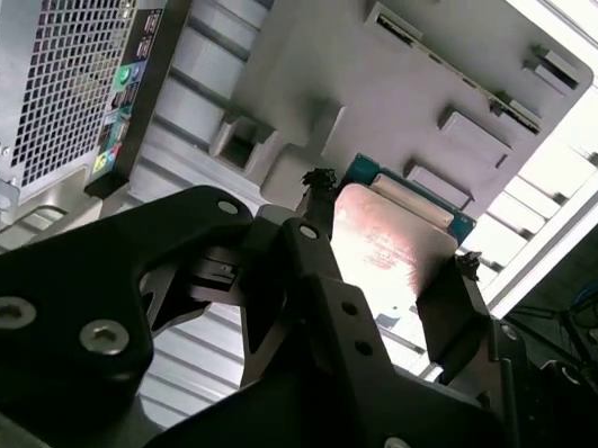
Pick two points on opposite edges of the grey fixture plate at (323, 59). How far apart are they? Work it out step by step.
True size: about 24.7 cm
Opposite edges: (239, 108), (570, 108)
Size in pixels = 570 - 239 = 331 px
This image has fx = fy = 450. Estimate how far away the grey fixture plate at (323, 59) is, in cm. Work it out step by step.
Depth = focal length * true size / size in pixels = 450 * 24.7 / 331 = 33.6 cm
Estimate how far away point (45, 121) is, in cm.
23.3
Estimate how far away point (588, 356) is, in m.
1.147
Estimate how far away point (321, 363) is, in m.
0.076
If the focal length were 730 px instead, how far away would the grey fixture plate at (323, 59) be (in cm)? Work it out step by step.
Depth = focal length * true size / size in pixels = 730 * 24.7 / 331 = 54.5 cm
